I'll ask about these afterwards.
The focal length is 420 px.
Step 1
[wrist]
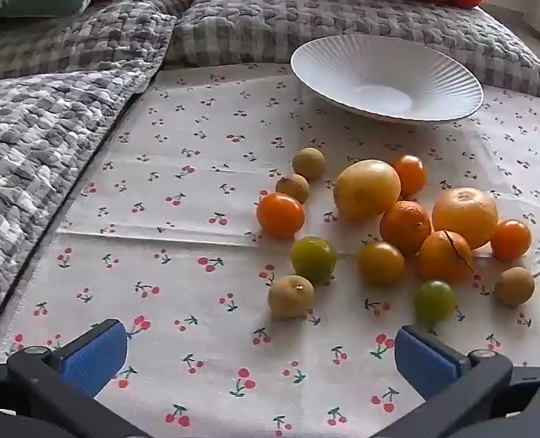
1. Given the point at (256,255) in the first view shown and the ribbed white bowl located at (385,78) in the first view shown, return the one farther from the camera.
ribbed white bowl located at (385,78) in the first view shown
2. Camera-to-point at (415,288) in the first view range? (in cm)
27.2
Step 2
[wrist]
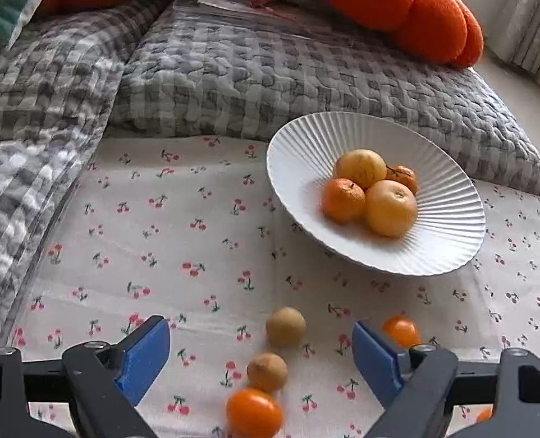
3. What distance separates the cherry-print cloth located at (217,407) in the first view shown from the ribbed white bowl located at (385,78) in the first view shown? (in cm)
41.1
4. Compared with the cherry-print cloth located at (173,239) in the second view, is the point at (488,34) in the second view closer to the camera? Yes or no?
no
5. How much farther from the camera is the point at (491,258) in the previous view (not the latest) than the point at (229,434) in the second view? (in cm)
5.5
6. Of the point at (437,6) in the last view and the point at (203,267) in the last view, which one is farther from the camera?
point at (437,6) in the last view
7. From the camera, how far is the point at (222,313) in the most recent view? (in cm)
29.7
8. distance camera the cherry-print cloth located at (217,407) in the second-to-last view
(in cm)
21.1
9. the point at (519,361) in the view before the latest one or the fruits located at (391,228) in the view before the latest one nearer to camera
point at (519,361) in the view before the latest one
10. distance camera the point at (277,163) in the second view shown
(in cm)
36.1
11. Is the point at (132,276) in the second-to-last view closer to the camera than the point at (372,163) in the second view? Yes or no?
yes
